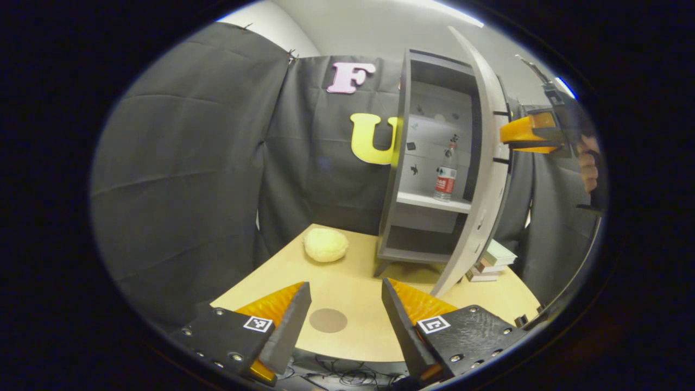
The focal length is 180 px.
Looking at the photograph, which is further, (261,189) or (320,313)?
(261,189)

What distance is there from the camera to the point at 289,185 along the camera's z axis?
1.018 m

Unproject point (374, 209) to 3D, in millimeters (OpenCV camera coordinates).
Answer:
(159, 69, 961)

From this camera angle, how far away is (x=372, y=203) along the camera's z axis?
95.6 cm

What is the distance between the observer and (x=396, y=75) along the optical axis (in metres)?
0.821

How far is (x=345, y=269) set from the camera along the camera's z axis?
642 mm

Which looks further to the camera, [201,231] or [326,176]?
[326,176]

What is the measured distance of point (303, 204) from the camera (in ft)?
3.415

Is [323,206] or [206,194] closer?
[206,194]

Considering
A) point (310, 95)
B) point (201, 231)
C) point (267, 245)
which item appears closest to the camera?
point (201, 231)

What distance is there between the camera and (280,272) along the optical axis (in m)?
0.562

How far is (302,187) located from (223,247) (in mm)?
631

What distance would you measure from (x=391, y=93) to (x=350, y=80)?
0.940 ft

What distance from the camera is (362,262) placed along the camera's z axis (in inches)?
27.84

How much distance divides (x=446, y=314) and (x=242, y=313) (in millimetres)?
131

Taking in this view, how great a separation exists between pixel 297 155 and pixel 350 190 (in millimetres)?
393

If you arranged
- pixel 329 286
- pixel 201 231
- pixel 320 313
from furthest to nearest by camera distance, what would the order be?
1. pixel 201 231
2. pixel 329 286
3. pixel 320 313

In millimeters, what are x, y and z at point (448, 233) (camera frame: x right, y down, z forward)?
(508, 197, 743)

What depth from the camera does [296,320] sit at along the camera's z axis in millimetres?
92

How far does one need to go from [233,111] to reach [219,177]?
1.311ft

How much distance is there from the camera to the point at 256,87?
2.370ft

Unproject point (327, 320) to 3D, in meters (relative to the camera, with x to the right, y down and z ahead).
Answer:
(-0.053, 0.391, 0.371)

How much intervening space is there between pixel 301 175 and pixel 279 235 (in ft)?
1.622
